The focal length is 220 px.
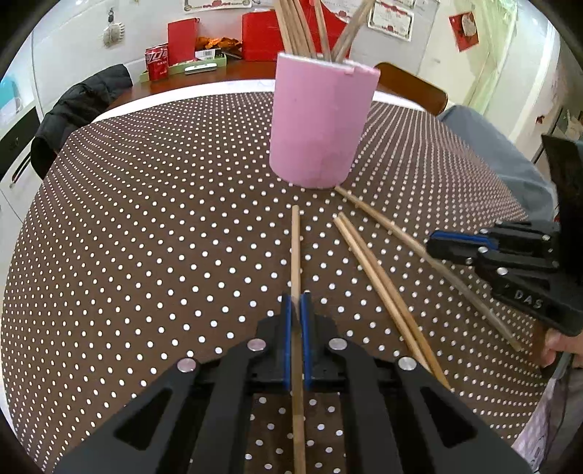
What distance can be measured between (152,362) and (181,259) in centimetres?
7.2

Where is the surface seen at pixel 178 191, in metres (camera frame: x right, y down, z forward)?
(-0.099, -0.045, 0.172)

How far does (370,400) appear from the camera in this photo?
0.168 feet

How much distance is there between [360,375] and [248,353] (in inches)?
1.58

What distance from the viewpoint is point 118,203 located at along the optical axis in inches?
6.16

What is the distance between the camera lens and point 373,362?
0.226 feet

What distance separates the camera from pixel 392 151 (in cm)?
26.4

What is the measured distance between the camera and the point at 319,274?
14.6 cm

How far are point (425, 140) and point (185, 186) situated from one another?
384mm

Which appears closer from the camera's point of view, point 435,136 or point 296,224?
point 296,224

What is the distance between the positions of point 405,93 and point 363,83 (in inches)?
32.30

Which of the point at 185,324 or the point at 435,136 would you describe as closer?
the point at 185,324

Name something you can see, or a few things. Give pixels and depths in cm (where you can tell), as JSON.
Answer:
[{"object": "dotted tablecloth", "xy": [146, 226], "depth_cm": 14.8}, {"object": "pale chopstick", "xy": [295, 248], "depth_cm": 15.0}, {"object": "red cans", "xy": [157, 61]}]

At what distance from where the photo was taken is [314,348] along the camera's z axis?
0.266ft

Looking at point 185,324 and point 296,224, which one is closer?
point 185,324

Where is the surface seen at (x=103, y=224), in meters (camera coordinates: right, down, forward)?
(-0.165, -0.017, 0.142)

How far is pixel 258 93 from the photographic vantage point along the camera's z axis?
1.100 ft

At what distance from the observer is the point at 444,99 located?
0.514m
